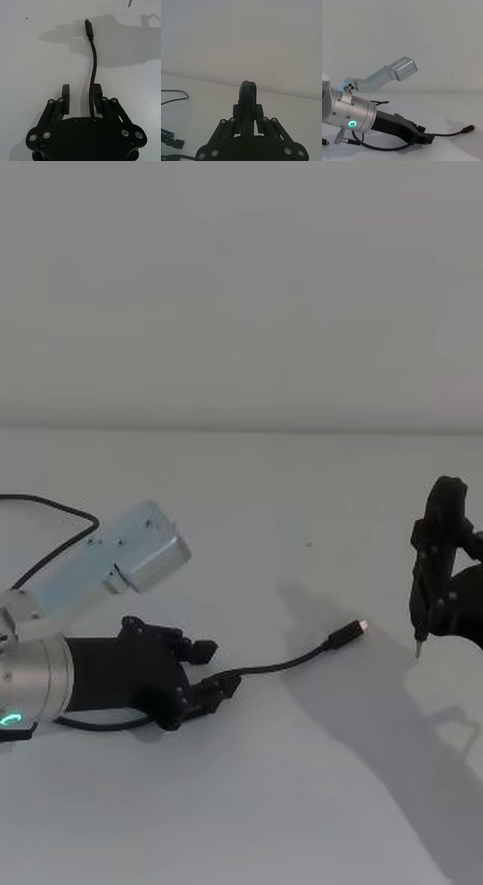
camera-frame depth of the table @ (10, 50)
approx. 8.6 in

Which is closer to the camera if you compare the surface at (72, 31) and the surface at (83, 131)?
the surface at (83, 131)

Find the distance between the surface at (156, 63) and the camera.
approx. 8.2 in

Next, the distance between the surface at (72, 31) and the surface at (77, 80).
approx. 3.6 in

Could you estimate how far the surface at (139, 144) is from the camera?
approx. 3.8 in

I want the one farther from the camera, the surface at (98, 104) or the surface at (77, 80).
the surface at (77, 80)

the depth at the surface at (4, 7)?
approx. 10.0 in

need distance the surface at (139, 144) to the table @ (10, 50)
approx. 8.8 in

